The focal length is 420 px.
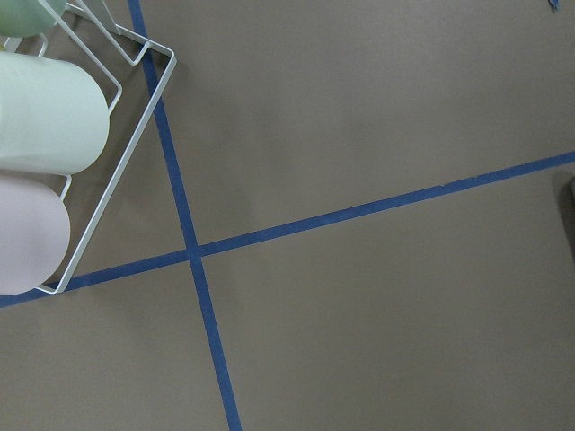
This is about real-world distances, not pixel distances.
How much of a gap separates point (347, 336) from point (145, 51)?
0.311 m

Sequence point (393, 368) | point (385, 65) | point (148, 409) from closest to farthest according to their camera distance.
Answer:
1. point (148, 409)
2. point (393, 368)
3. point (385, 65)

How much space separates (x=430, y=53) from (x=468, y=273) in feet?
0.697

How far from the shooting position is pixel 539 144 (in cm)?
40.4

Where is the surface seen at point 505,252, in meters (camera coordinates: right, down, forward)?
(0.203, 0.032, 0.390)

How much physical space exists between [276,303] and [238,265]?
0.153 ft

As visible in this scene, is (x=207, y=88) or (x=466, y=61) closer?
(x=207, y=88)

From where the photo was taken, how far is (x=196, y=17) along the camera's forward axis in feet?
1.259

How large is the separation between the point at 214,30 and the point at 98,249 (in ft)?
0.726

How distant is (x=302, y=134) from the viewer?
382 millimetres

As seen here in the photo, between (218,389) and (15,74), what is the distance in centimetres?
27.2

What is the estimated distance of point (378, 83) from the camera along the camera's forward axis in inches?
15.52

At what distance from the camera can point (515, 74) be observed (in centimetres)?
40.9

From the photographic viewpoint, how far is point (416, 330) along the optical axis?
0.375m

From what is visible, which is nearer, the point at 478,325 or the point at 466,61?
the point at 478,325

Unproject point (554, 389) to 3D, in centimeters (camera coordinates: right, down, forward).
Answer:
(24.5, 15.8, 38.2)

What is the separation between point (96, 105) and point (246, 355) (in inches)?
8.97

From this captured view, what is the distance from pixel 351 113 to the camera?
389 millimetres

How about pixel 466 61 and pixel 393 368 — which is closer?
pixel 393 368

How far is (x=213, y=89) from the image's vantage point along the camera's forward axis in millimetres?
378

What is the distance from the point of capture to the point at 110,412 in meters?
0.343

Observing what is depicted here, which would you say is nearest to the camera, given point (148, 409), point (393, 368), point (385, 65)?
point (148, 409)

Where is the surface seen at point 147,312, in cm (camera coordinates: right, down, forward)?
(-11.9, 8.0, 35.4)
